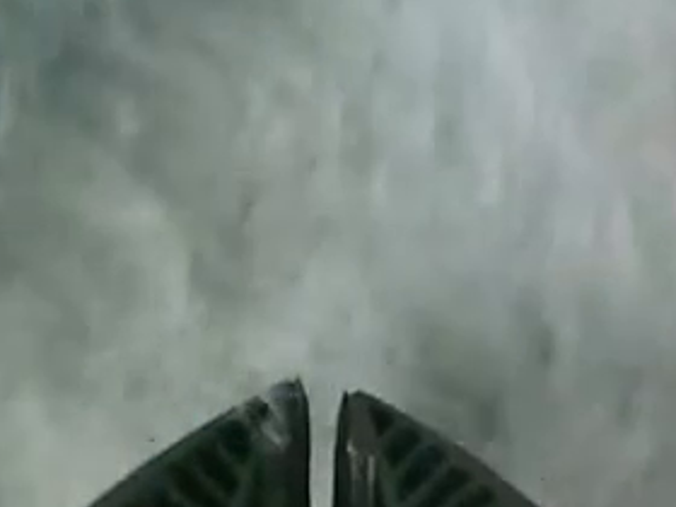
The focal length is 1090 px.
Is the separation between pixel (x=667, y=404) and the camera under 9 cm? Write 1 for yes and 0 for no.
0
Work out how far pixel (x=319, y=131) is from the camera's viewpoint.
16.4 cm.
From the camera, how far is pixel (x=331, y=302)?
16.4 cm.
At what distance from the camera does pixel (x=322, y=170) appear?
16.4 cm.
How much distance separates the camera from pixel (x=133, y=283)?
16.1 cm.
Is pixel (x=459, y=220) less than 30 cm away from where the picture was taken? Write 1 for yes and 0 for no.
1
